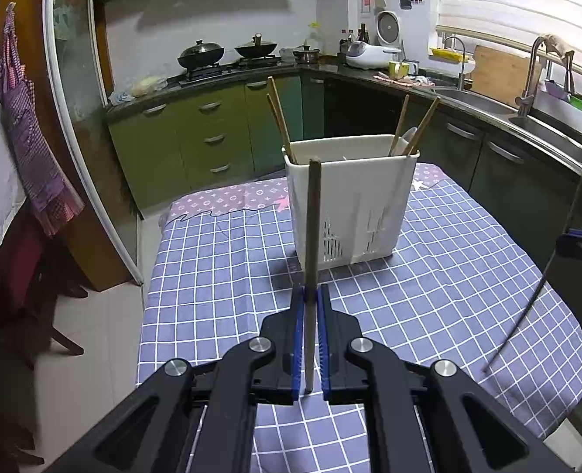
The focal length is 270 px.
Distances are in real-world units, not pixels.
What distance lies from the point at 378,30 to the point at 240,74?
962mm

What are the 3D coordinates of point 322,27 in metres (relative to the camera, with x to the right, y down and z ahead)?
(0.232, -1.764, 1.756)

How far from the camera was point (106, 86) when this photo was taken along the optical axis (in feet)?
4.184

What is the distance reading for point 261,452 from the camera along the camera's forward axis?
0.190 m

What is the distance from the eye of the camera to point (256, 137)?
1.733m

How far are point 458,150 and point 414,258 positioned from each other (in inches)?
27.60

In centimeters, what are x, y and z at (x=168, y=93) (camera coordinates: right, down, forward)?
(-73.2, -82.2, 128.9)

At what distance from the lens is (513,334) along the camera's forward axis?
237 mm

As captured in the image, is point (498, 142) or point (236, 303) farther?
point (498, 142)

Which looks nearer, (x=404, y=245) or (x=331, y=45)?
(x=404, y=245)

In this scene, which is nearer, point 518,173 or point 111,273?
point 518,173

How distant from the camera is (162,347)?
0.917ft

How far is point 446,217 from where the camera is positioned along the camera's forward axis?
41.8cm

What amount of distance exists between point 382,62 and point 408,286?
1.479m

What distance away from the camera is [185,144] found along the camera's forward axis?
153.4 cm

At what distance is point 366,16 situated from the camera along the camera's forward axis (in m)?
1.406

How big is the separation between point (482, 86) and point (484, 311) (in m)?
1.278
